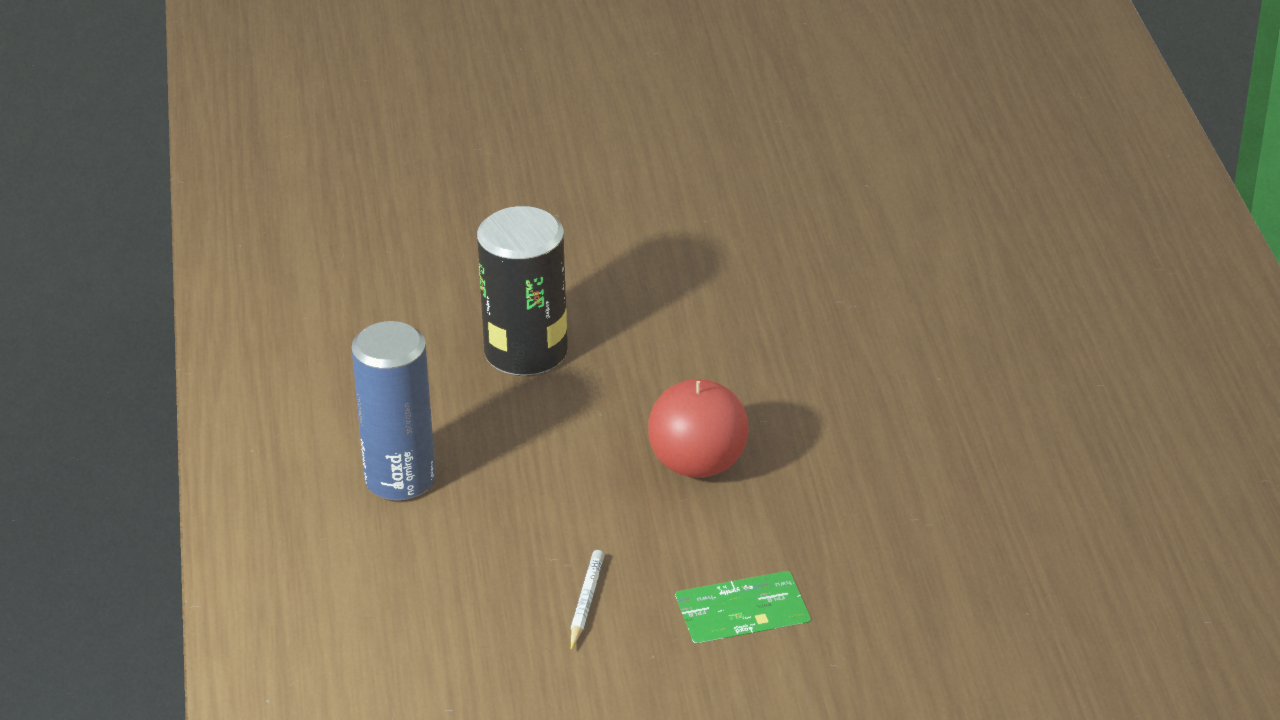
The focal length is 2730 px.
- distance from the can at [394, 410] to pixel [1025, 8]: 2.9 ft.
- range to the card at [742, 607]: 6.4 ft.
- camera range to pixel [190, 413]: 6.9 ft.
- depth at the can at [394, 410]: 6.5 ft.
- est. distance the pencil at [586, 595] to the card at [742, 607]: 0.4 ft.
